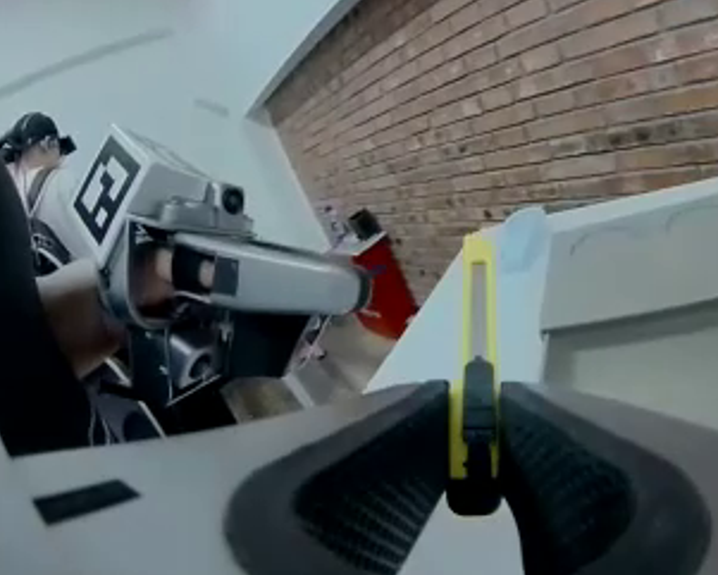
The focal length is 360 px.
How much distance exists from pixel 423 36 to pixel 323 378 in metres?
1.78

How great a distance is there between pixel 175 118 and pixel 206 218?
2.20 metres

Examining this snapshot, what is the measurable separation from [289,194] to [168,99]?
0.92 m

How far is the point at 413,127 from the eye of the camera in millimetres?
1159

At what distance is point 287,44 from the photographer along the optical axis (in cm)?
126.5

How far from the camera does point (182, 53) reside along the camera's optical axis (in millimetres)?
1910

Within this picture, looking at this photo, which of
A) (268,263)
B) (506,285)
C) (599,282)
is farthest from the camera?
(506,285)

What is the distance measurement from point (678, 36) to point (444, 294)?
0.66 metres

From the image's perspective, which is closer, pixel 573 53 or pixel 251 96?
pixel 573 53

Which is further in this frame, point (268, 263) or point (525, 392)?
point (268, 263)

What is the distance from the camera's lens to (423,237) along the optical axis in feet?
4.96

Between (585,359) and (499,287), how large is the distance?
7.36 inches

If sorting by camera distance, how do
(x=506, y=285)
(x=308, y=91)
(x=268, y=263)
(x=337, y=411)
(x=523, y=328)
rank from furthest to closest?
(x=308, y=91)
(x=506, y=285)
(x=523, y=328)
(x=268, y=263)
(x=337, y=411)

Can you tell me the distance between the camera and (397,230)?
5.424 ft

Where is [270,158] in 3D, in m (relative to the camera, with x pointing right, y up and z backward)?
(-0.578, 0.771, -2.228)

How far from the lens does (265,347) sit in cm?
25.6

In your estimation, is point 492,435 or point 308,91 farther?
point 308,91

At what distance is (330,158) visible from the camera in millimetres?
1789

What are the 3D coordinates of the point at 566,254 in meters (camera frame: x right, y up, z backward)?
(0.219, 0.029, -0.343)

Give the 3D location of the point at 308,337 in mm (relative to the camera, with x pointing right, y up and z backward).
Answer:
(-33, -33, -254)

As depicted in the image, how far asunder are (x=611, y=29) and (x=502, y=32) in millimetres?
290

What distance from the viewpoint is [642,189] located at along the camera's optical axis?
626 mm

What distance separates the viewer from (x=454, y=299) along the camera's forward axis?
0.49m
